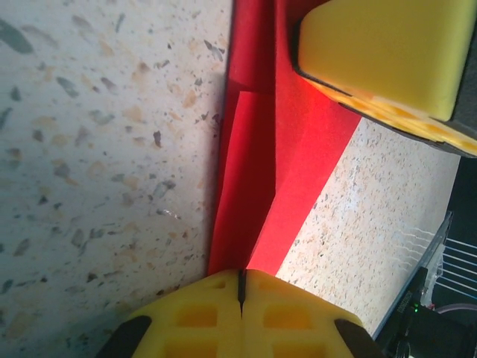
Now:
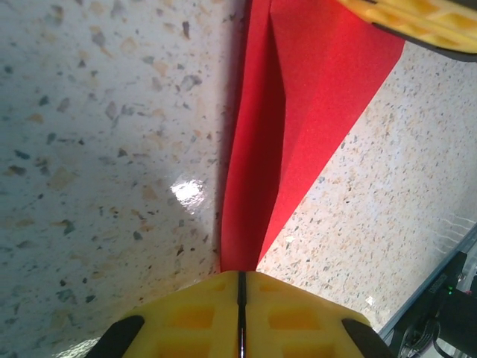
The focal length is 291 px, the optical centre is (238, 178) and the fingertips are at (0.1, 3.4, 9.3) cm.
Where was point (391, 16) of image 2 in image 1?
[361, 105]
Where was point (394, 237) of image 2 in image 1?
[365, 272]
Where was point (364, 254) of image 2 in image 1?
[338, 297]
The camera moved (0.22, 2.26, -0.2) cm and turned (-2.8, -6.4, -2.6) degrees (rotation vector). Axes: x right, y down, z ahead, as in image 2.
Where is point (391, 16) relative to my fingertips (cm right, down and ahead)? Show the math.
Same point in image 1: (361, 105)
Lens distortion: small
With the camera's turn undone = (361, 105) rotated by (2.8, 6.4, 2.6) degrees = (407, 92)
Parallax in y = 92 - 16 = 76 px
Pixels from centre = 92 - 178 = -86 px
Depth = (focal length * move down - pixels from centre * move ahead) / parallax = (291 * 2.26 - (-86) * (-0.2)) / 76 = (657.66 - 17.2) / 76 = 640.46 / 76 = 8.4 cm
Right of the camera = (x - centre x) * depth / focal length = (391 - 238) * 8.4 / 291 = 4.4 cm
Down from the camera = (y - centre y) * depth / focal length = (16 - 178) * 8.4 / 291 = -4.7 cm
From the fingertips = (right, down, depth) - fingertips = (4.4, -4.7, 8.4) - (0.1, 3.4, 9.3) = (4.3, -8.1, -0.9) cm
Between the fingers? no
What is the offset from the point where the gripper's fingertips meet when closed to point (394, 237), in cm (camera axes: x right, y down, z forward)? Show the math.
Same point in image 1: (365, 272)
Lens distortion: small
With the camera's turn undone = (365, 272) rotated by (2.8, 6.4, 2.6) degrees = (399, 268)
Parallax in y = 268 - 237 = 31 px
Pixels from centre = 268 - 178 = 90 px
Depth = (focal length * move down - pixels from centre * move ahead) / parallax = (291 * 2.26 - 90 * (-0.2)) / 31 = (657.66 - (-18)) / 31 = 675.66 / 31 = 21.8 cm
Right of the camera = (x - centre x) * depth / focal length = (394 - 238) * 21.8 / 291 = 11.7 cm
Down from the camera = (y - centre y) * depth / focal length = (237 - 178) * 21.8 / 291 = 4.4 cm
From the fingertips = (right, down, depth) - fingertips = (11.7, 4.4, 21.8) - (0.1, 3.4, 9.3) = (11.6, 1.0, 12.5) cm
Between the fingers? no
